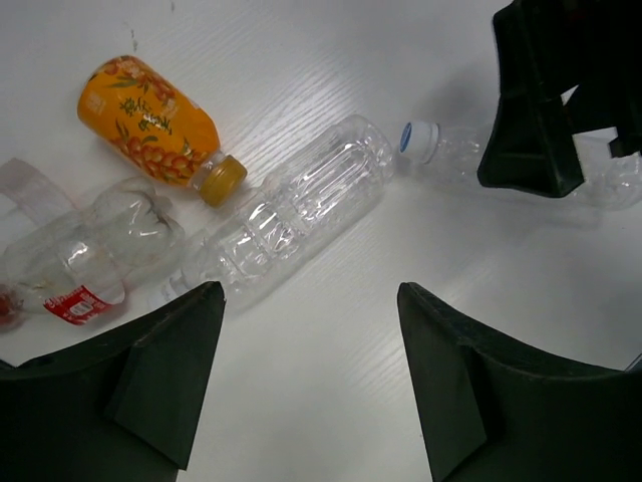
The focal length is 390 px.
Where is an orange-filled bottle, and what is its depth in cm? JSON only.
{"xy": [127, 104], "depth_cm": 25.8}
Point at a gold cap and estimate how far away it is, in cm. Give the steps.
Position in the image: (228, 175)
Opposite edges: (204, 200), (240, 164)
Span in the image = √((240 - 204)² + (200 - 164)²) = 51 px
Actual span ≈ 3.8 cm
Distance from the camera = focal length × actual span / span in the image = 390 × 3.8 / 51 = 29.1 cm
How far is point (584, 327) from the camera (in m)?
0.371
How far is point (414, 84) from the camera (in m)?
0.353
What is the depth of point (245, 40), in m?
0.331
